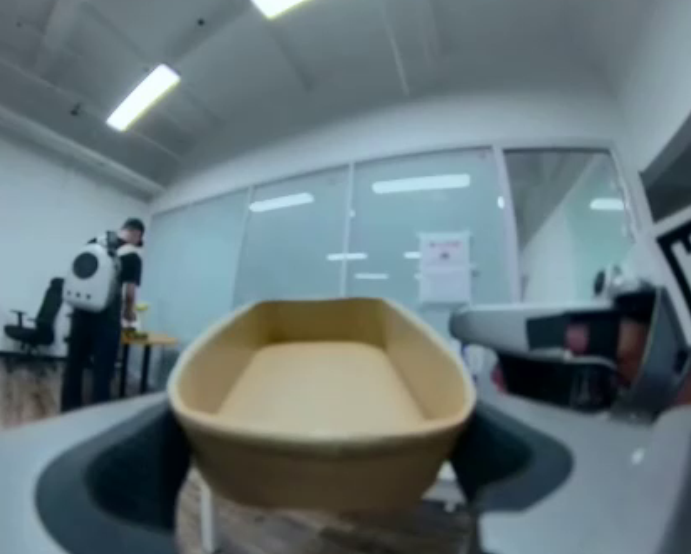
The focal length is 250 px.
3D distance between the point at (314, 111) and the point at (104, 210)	9.7 ft
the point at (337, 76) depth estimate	7.3 ft
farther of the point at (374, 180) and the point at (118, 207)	the point at (118, 207)
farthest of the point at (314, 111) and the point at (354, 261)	the point at (314, 111)
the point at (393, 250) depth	5.4 ft
